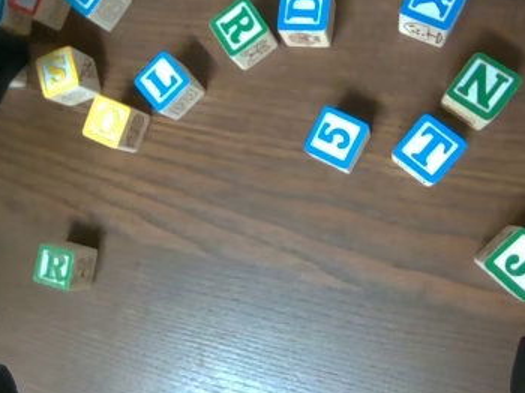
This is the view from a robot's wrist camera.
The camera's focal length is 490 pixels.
Please work out how wide the blue cube located at (431, 147) is. Give it in centimeters. Round it.
3
How wide does the hand have to open to take the yellow cube located at (68, 78) (centimeters)? Round it.
4
Between the blue cube located at (431, 147) and the yellow cube located at (68, 78), which is at greater depth?
yellow cube
